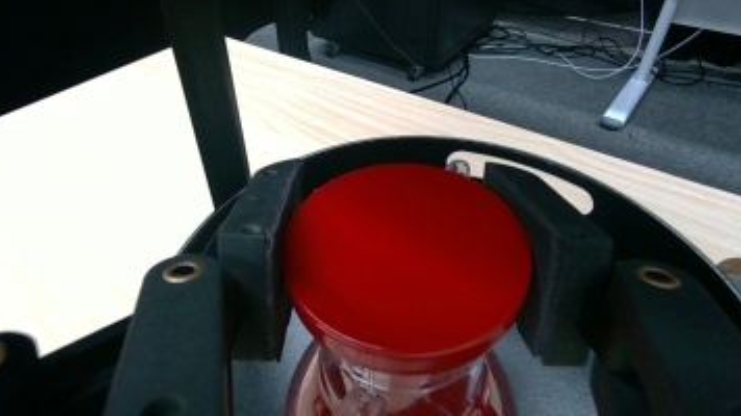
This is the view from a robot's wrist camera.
The span of the red lid at 409,265 from edge to edge is 4 cm.
The distance from the camera to the red lid at 409,265 is 7 cm.
